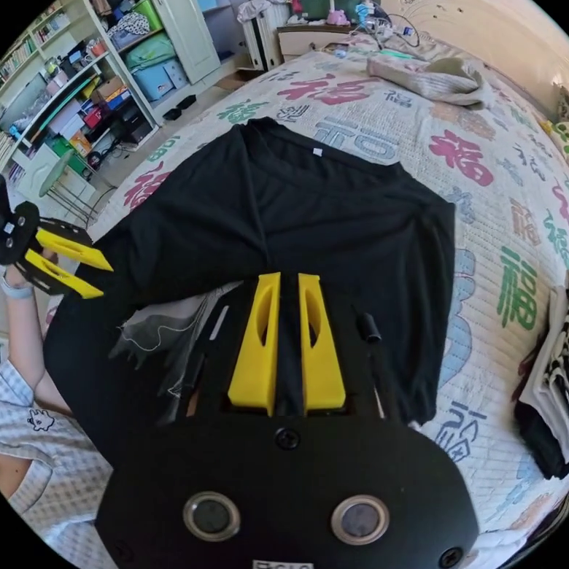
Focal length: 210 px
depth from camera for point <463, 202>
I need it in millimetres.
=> 195 mm
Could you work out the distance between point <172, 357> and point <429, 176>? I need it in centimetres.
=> 39.5 cm
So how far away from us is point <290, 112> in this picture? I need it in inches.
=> 11.6 in
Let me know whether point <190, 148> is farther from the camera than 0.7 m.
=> No
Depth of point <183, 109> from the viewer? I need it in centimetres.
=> 126.8 cm
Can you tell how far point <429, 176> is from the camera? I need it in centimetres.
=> 21.5 cm
